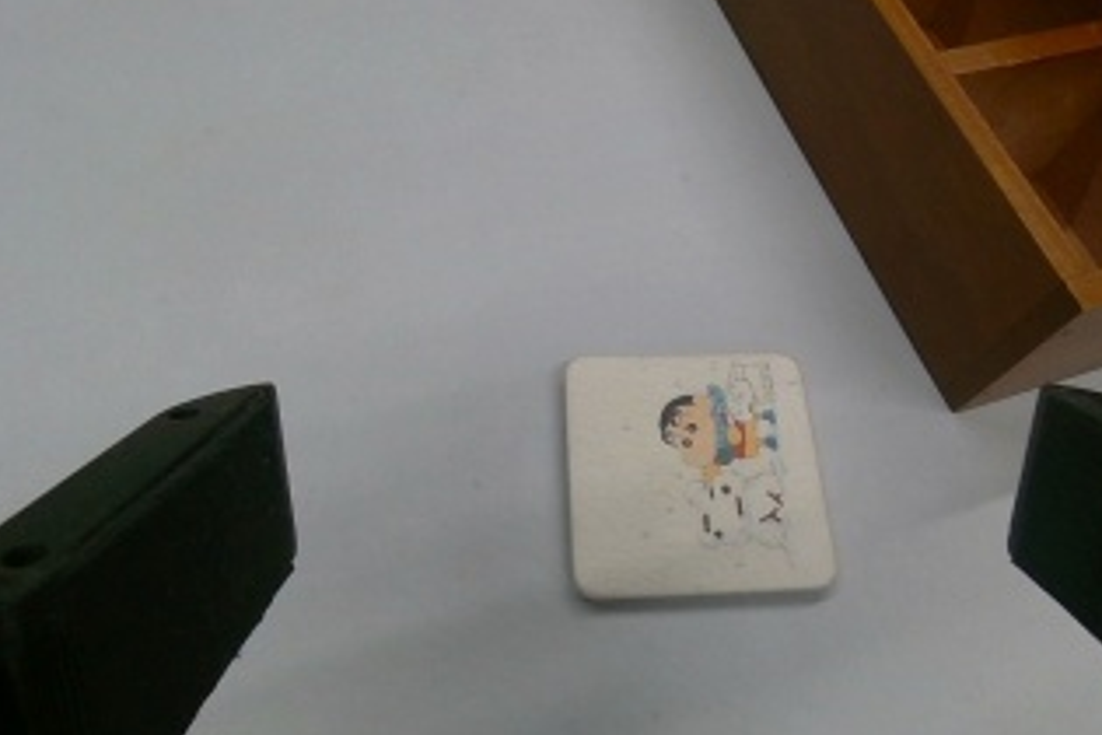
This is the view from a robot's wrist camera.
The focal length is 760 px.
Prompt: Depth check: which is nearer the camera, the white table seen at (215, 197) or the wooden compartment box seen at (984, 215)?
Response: wooden compartment box

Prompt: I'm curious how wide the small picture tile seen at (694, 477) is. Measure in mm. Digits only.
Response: 58

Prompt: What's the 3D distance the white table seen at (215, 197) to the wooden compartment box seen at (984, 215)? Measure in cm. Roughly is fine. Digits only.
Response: 19

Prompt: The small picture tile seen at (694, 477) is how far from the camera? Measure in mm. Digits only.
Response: 171

